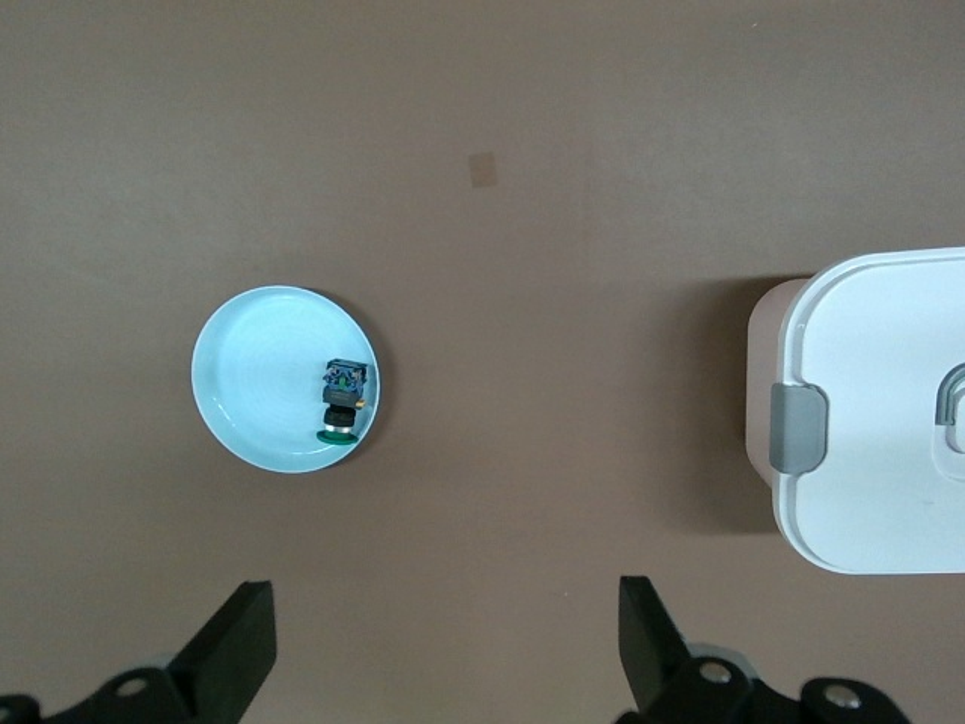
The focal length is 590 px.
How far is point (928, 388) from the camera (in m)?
0.402
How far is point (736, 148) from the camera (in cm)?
52.2
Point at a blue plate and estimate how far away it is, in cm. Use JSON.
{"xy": [249, 379], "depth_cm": 57.8}
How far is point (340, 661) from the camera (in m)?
0.638
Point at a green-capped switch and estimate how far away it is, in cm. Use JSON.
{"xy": [344, 401], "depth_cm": 55.1}
